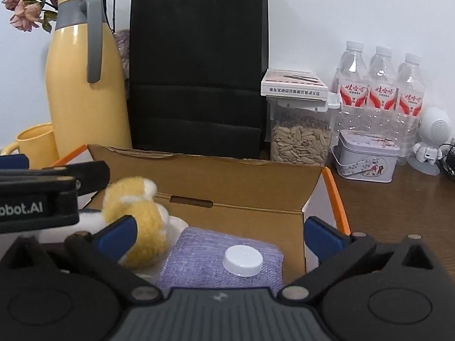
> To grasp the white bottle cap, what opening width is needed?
2.9 cm
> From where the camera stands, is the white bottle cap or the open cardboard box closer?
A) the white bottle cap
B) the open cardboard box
A
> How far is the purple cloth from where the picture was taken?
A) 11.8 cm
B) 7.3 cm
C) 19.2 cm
C
